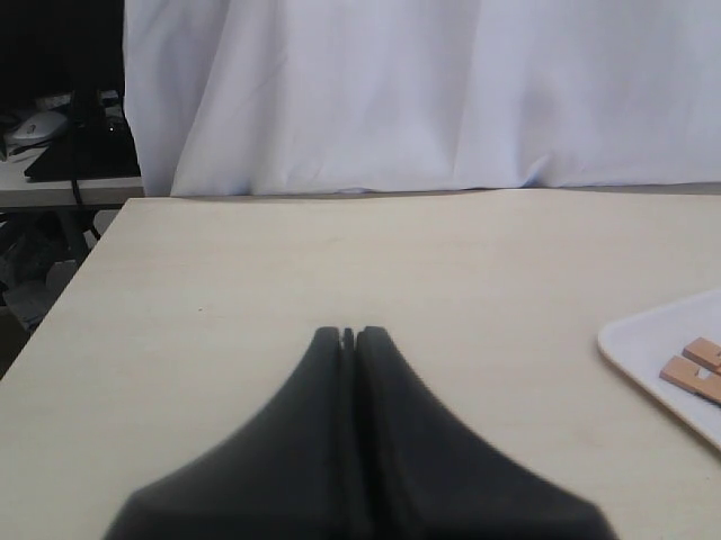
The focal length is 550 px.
how far away is point 386,69 from the table seen at 135,326
Answer in cm. -> 37.4 centimetres
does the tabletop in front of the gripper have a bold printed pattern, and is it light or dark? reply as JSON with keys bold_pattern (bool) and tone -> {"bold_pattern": false, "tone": "light"}
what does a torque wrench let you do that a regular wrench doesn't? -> It lets you tighten a fastener to a specific torque.
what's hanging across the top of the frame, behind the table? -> It's a plain white cloth, hanging like a curtain.
Say which is nearer to the lens: point 345,143 or the table seen at 135,326. -> the table seen at 135,326
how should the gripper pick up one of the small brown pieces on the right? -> Close the jaws gently on opposite edges of one piece and lift straight up so its neighbours don't get knocked.
So how far is point 345,143 from point 457,224 in cm? -> 16.2 centimetres
